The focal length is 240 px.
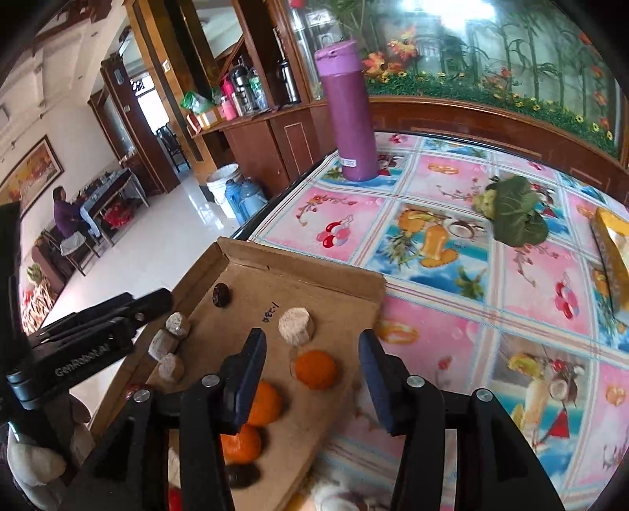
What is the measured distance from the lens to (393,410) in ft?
0.217

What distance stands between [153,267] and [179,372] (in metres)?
2.003

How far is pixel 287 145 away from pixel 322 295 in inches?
51.19

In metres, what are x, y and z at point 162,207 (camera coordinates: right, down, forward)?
(-1.953, -0.842, 2.664)

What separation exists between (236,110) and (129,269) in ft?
5.784

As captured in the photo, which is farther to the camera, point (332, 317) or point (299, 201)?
point (299, 201)

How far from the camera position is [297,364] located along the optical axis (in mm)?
163

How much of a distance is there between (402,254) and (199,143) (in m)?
2.008

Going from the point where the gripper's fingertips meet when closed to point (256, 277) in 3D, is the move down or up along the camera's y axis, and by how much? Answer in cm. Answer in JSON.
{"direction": "up", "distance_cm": 2.9}

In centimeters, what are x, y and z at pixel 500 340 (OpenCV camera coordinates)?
(16.1, 5.8, 15.2)

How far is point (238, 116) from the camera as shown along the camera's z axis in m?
1.357

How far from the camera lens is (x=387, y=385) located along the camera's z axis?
7.4cm

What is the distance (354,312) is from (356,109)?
0.884ft

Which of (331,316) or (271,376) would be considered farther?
(331,316)

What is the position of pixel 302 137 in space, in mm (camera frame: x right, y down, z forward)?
(-46, -775, 1249)

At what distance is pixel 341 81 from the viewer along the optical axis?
24.4 cm

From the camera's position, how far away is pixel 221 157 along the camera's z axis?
5.835 feet

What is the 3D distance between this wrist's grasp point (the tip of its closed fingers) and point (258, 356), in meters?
0.040

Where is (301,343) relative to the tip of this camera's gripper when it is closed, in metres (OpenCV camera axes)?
(-0.009, 0.024, 0.068)

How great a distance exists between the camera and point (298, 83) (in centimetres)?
104.3

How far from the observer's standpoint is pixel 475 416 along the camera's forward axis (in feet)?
0.177

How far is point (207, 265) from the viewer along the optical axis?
27.0 cm

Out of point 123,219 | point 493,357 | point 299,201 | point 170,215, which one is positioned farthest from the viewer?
point 123,219

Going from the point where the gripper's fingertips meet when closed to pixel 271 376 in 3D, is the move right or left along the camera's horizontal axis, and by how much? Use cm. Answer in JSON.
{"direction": "left", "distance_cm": 3.3}

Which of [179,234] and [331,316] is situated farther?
[179,234]

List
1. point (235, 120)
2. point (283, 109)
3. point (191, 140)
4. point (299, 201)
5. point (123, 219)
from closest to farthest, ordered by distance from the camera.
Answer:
1. point (299, 201)
2. point (283, 109)
3. point (235, 120)
4. point (191, 140)
5. point (123, 219)

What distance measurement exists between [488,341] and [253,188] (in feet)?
4.981
